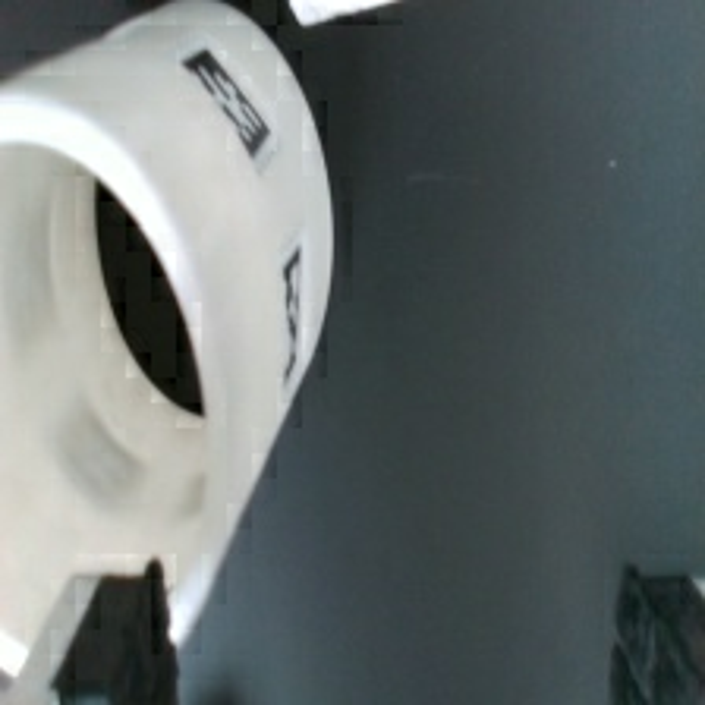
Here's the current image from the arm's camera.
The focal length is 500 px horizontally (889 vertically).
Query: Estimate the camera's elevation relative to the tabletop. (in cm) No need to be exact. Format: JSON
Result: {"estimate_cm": 18}
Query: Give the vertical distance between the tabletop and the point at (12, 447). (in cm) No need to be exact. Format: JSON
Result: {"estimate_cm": 7}
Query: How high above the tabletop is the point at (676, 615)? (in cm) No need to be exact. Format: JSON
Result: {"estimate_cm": 12}
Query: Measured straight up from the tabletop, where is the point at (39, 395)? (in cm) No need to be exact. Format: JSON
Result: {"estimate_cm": 5}
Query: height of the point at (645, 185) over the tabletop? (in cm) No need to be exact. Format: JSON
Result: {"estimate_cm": 0}
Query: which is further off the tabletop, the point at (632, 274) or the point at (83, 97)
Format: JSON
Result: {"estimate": "point at (83, 97)"}
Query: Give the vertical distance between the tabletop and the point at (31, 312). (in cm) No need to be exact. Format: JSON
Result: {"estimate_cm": 5}
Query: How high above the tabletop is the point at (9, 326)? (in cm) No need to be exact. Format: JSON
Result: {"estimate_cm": 6}
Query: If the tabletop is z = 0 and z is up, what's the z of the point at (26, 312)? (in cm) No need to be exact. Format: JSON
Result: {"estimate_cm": 5}
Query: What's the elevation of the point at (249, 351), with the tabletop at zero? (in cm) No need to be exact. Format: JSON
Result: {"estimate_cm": 9}
